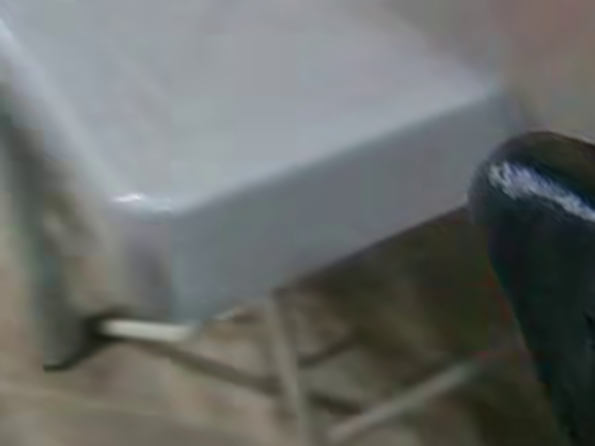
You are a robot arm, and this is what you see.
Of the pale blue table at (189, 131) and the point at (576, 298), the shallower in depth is the point at (576, 298).
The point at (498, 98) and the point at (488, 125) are 1.0 cm apart.
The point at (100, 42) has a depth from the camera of 31.6 cm.
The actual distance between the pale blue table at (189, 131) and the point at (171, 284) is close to 5.0 cm.
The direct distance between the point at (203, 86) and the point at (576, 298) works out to 21.4 cm.
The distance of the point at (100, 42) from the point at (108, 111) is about 5.9 cm.
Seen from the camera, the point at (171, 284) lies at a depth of 24.7 cm.
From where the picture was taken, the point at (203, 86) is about 28.3 cm away.
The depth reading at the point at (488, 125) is 28.0 cm.
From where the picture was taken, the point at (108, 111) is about 27.1 cm away.
